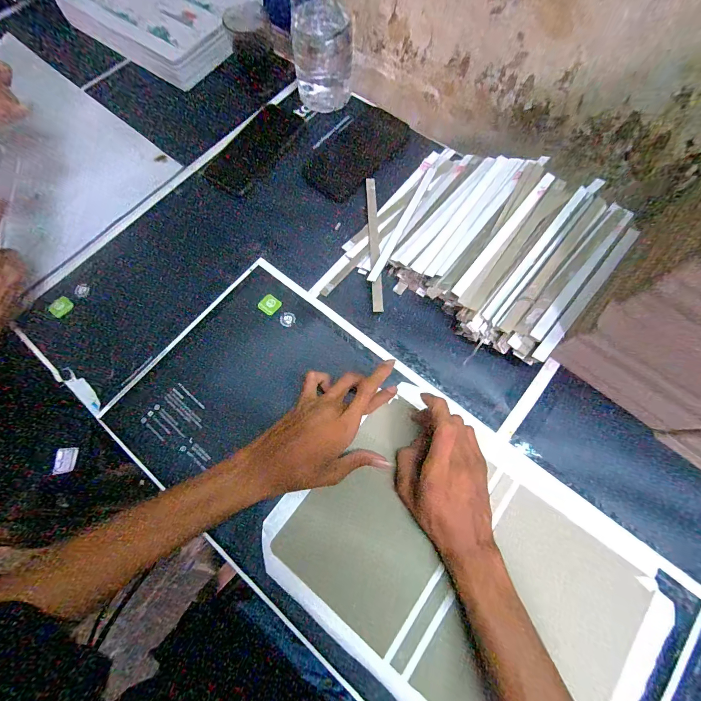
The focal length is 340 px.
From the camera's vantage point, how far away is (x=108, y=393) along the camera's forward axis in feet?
1.288

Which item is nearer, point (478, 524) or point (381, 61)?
point (478, 524)

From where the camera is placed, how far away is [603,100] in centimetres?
43.4

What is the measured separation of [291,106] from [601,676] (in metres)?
0.792

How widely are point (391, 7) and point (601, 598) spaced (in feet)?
2.518

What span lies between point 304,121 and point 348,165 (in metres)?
0.107

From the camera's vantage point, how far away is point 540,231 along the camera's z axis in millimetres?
408

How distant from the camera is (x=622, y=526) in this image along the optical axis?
355 millimetres

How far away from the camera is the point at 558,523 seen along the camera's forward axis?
13.90 inches

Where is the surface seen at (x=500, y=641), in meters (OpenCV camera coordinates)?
(0.119, 0.234, 0.270)

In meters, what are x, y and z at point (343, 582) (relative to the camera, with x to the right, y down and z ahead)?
(-0.009, 0.234, 0.334)

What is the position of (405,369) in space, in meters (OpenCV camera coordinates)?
(0.065, 0.024, 0.408)

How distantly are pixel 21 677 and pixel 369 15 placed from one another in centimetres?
84.7

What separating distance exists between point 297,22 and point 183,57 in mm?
224

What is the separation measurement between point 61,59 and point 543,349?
0.921m

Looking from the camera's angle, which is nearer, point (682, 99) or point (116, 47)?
point (682, 99)

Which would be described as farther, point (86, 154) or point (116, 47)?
point (116, 47)

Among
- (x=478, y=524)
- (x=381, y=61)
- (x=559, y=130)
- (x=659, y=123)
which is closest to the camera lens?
(x=478, y=524)

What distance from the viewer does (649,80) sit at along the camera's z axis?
397 mm

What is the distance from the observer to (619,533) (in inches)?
13.72

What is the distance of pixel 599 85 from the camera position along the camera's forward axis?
424mm

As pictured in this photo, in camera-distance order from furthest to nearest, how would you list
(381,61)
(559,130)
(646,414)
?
(381,61) > (559,130) > (646,414)

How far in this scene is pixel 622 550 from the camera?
0.344m
